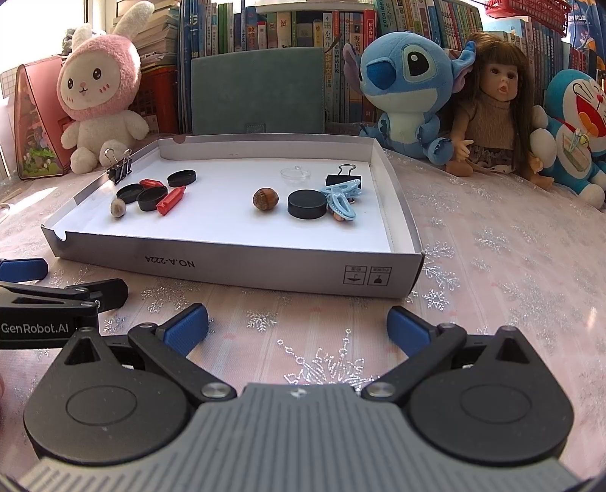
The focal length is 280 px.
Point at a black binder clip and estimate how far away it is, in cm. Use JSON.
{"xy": [339, 178], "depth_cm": 26.5}
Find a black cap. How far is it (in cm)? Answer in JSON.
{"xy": [127, 190], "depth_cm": 27.9}
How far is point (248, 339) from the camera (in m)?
0.143
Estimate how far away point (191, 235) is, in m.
0.217
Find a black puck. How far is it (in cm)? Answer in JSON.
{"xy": [306, 204], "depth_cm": 23.2}
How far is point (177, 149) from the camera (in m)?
0.355
